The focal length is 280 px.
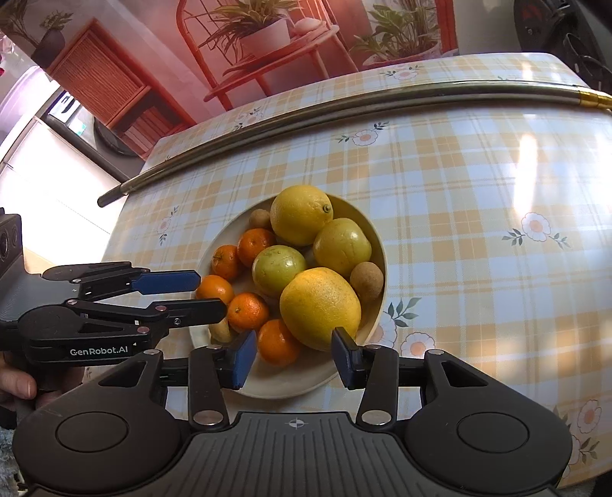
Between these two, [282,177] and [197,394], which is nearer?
[197,394]

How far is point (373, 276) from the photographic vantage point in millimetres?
200

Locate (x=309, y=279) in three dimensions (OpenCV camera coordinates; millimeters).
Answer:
(11, 8, 196)

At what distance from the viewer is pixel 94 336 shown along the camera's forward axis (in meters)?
0.117

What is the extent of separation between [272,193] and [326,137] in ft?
0.340

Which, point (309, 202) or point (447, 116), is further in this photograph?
point (447, 116)

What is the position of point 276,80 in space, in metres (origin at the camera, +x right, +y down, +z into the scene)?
(-0.048, -0.555, 0.719)

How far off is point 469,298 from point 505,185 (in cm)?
12.2

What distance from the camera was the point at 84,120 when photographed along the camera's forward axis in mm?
970

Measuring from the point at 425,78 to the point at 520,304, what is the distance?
33.9 cm

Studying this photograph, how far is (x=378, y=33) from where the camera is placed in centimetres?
65.5

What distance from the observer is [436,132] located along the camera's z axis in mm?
268

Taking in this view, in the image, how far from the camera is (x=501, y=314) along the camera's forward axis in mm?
173

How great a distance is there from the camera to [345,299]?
0.624ft

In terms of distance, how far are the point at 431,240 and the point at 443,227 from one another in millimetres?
18

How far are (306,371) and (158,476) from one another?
191 mm

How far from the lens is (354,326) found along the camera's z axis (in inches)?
7.48

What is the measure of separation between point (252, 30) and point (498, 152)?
0.699 metres

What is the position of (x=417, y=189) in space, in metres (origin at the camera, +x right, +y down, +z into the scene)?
(0.121, -0.075, 0.252)

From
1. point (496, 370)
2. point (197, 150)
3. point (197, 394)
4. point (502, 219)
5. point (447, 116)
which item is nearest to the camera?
point (197, 394)

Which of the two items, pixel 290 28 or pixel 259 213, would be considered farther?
pixel 290 28

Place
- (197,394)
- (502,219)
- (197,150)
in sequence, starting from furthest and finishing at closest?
1. (197,150)
2. (502,219)
3. (197,394)

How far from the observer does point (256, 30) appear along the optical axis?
22.40 inches
